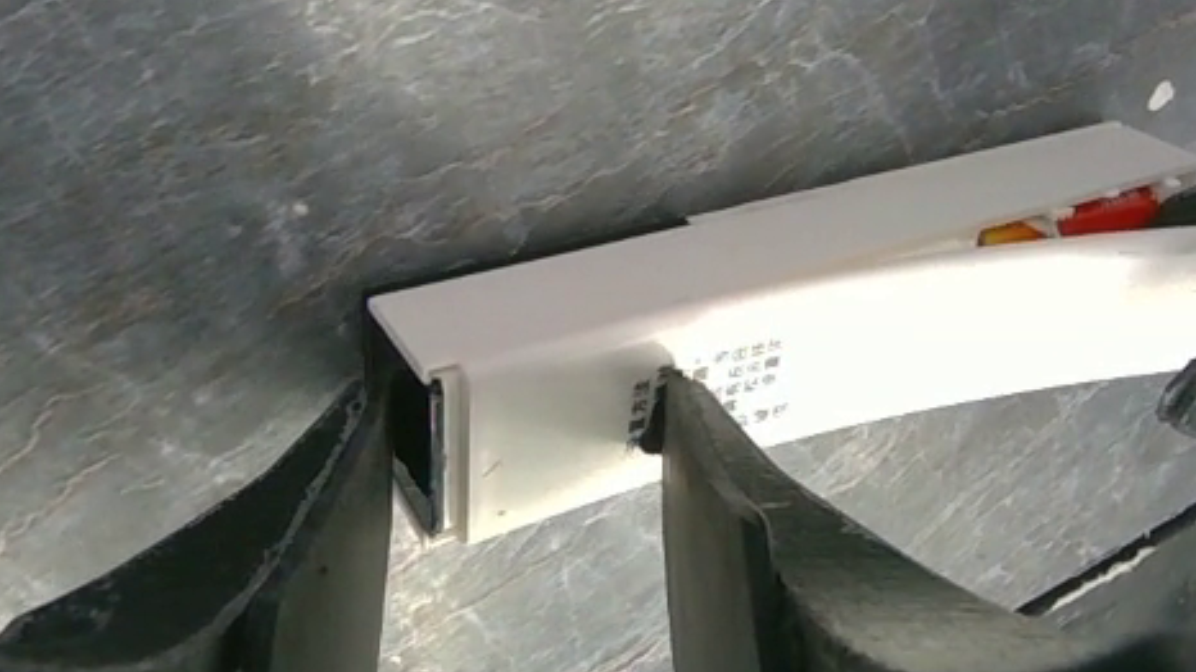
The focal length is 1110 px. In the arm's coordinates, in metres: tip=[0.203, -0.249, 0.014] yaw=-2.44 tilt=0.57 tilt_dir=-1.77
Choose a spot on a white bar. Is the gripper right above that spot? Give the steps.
White bar: at (591, 327)
Where the gripper would land: (524, 409)
Error right in the picture ≈ 0.007 m
Error up in the picture ≈ 0.015 m
Picture right, in the arm's axes = (cos(yaw), sin(yaw)) = (cos(-2.44), sin(-2.44)) = (-0.764, -0.645)
Picture up, in the arm's axes = (-sin(yaw), cos(yaw)) = (0.645, -0.764)
Move = error right × picture right + error up × picture up = 0.007 × (-0.764, -0.645) + 0.015 × (0.645, -0.764) = (0.004, -0.016) m
New position = tip + move = (0.203, -0.249) + (0.004, -0.016) = (0.207, -0.265) m
Length of the move = √(0.004² + (-0.016)²) = 0.016 m
Lined up (within 0.02 m)? 0.016 < 0.02, so yes
